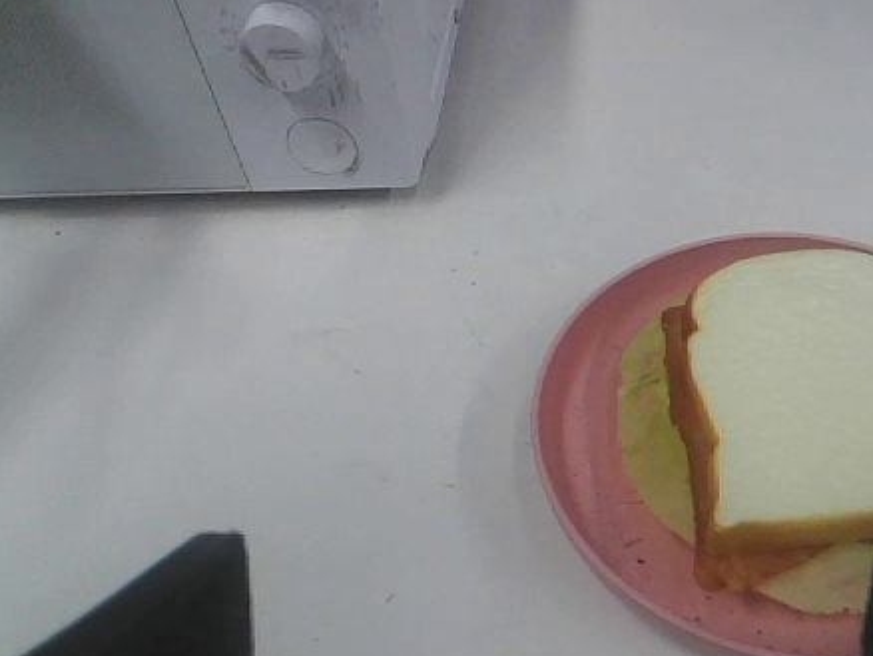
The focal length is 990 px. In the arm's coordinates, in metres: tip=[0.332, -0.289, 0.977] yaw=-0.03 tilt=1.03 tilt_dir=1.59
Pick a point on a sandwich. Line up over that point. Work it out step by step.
Sandwich: pixel (828, 403)
Going straight down, the gripper lands: below the image
Offset right in the image ≈ 0.092 m
Offset up in the image ≈ 0.161 m
Image right, in the arm's axes = (cos(yaw), sin(yaw)) = (cos(-0.03), sin(-0.03)) = (1.000, -0.030)
Image up, in the arm's axes = (-sin(yaw), cos(yaw)) = (0.030, 1.000)
Move = offset right * image right + offset up * image up = 0.092 * (1.000, -0.030) + 0.161 * (0.030, 1.000) = (0.097, 0.158) m
Target = tip + move = (0.332, -0.289) + (0.097, 0.158) = (0.429, -0.131) m
Distance to move = sqrt(0.097^2 + 0.158^2) = 0.185 m
Lined up already (within 0.02 m)? 0.185 >= 0.02, so no
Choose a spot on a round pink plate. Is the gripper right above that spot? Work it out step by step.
Round pink plate: pixel (588, 425)
Going straight down, the gripper lands: below the image
Offset right in the image ≈ 0.001 m
Offset up in the image ≈ 0.185 m
Image right, in the arm's axes = (cos(yaw), sin(yaw)) = (cos(-0.03), sin(-0.03)) = (1.000, -0.030)
Image up, in the arm's axes = (-sin(yaw), cos(yaw)) = (0.030, 1.000)
Move = offset right * image right + offset up * image up = 0.001 * (1.000, -0.030) + 0.185 * (0.030, 1.000) = (0.007, 0.185) m
Target = tip + move = (0.332, -0.289) + (0.007, 0.185) = (0.339, -0.104) m
Distance to move = sqrt(0.007^2 + 0.185^2) = 0.185 m
Lined up (within 0.02 m)? 0.185 >= 0.02, so no
